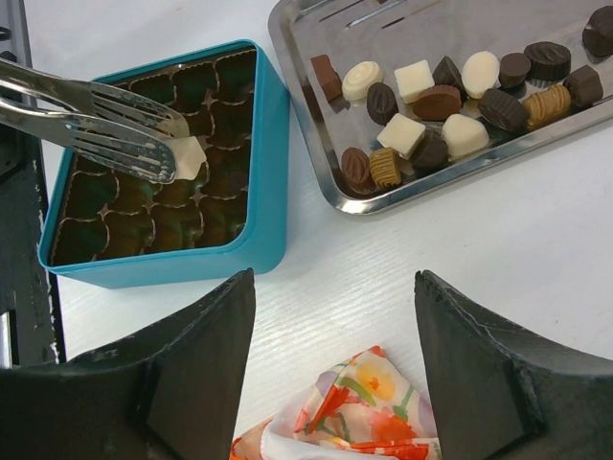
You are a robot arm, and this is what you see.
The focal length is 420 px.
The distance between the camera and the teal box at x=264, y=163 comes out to 0.305 meters.
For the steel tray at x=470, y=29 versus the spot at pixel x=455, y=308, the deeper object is the steel tray at x=470, y=29.
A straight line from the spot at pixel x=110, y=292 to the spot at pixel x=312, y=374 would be 0.200 meters long.
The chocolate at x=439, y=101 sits 0.303 meters from the camera.
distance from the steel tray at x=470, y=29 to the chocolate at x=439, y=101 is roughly 0.090 meters
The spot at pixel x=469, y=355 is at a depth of 0.085 meters.
